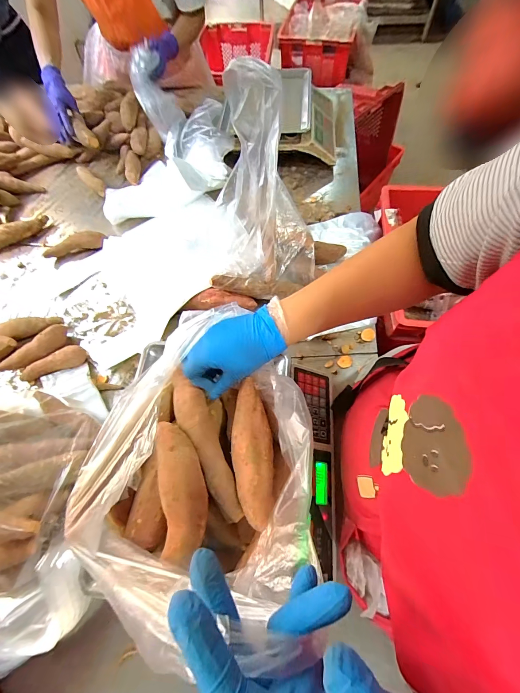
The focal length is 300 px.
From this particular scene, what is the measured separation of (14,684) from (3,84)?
1570 millimetres

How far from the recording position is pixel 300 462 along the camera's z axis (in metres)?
0.267

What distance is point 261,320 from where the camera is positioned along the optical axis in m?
0.351

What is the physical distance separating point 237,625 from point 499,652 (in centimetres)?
13.1

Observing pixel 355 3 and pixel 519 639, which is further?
pixel 355 3

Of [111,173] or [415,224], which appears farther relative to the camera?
[111,173]

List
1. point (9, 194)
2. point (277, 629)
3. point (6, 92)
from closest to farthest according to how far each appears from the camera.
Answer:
point (277, 629) → point (9, 194) → point (6, 92)

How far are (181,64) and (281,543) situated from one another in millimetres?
1250

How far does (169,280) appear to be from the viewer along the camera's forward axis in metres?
0.662

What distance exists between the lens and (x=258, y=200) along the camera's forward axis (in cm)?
65.8

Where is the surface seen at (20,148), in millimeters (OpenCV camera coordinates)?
(-666, -552, 834)

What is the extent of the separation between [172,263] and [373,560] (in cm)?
62.7

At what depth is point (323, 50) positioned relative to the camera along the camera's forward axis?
153.0 cm

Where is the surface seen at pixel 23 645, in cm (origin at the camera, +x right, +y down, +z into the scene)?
(-32.2, 40.7, 40.8)

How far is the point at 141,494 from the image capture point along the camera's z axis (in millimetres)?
340

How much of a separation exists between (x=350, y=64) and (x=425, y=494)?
2.207m

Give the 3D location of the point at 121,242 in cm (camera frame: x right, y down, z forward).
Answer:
(-32.8, -24.7, 71.0)

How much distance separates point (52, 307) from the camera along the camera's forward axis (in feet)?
2.165

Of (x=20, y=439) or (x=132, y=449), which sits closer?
(x=132, y=449)

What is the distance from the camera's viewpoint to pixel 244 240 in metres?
0.605

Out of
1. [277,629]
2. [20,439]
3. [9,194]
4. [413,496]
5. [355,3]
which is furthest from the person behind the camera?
[355,3]

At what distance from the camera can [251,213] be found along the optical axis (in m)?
0.673

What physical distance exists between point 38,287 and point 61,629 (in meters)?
0.641
